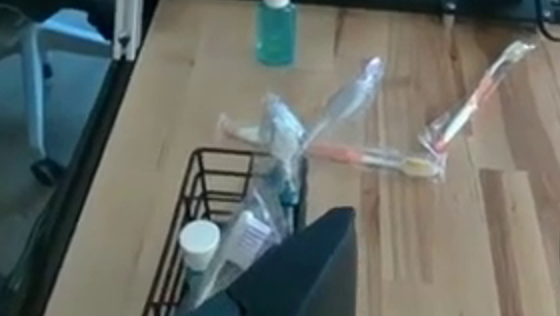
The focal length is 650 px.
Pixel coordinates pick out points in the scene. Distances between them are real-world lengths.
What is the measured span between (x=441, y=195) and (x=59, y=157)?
1.31 meters

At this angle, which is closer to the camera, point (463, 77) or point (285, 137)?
point (285, 137)

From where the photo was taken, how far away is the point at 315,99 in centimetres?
60.8

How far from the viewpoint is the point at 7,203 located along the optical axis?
1598mm

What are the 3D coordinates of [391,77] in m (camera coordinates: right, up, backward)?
(0.110, 0.080, -0.627)

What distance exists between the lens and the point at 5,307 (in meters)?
0.45

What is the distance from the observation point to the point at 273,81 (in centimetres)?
62.5

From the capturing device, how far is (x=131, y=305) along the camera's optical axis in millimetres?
479

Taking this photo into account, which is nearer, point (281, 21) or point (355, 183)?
point (355, 183)

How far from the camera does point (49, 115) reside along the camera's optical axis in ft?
5.77

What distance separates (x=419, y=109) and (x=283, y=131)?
0.30m

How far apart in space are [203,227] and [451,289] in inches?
7.66

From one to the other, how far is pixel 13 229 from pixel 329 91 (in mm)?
1136

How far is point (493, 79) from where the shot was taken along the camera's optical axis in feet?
2.03

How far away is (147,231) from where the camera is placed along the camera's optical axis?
1.705 feet

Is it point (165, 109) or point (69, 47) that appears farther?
point (69, 47)

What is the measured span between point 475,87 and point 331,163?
17.5cm

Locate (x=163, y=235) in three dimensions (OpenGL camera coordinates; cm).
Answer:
(-8.4, -5.7, -51.7)

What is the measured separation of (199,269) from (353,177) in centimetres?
18.7

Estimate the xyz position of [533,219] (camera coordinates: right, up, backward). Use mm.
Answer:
(209, -52, -512)

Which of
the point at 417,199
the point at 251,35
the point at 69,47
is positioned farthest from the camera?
the point at 69,47

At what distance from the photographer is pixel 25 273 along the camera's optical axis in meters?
0.48

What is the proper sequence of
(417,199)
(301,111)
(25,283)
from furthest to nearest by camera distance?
(301,111) > (417,199) > (25,283)
